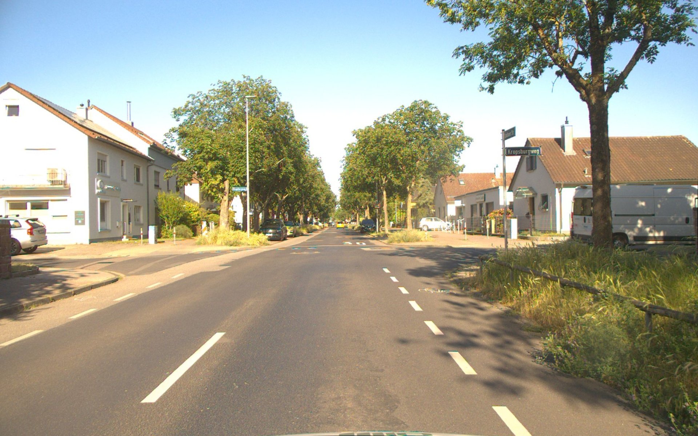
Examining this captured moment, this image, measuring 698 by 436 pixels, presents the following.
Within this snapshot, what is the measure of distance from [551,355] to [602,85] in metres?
7.18

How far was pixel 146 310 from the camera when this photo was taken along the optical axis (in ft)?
33.0

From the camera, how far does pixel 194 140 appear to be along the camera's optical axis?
3641 centimetres

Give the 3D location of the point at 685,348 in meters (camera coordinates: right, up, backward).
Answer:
(2.75, -1.07, -4.88)

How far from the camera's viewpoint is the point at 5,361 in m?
6.70

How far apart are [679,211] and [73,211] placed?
31.1 meters

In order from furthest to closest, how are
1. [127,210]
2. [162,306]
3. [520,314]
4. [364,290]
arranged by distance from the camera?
[127,210]
[364,290]
[162,306]
[520,314]

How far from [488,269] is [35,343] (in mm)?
8597

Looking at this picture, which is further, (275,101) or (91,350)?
(275,101)

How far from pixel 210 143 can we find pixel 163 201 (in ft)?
44.0

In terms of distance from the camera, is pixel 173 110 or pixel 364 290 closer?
pixel 364 290

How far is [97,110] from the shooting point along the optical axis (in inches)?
1840

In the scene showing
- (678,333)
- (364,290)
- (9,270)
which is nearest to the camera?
(678,333)

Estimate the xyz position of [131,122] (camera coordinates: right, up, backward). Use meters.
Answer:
(-21.92, 8.59, -57.50)

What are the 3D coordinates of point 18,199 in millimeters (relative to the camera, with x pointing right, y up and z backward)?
(-19461, 839, -33955)

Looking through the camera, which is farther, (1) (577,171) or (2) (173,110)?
(2) (173,110)

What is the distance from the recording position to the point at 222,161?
122ft

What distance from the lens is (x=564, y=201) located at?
1343 inches

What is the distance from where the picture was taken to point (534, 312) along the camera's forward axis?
900cm

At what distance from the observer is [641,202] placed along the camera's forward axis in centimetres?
2198

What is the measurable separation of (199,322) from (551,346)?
491 centimetres

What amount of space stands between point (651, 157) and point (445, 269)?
26.1 metres

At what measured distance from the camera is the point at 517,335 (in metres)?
7.69
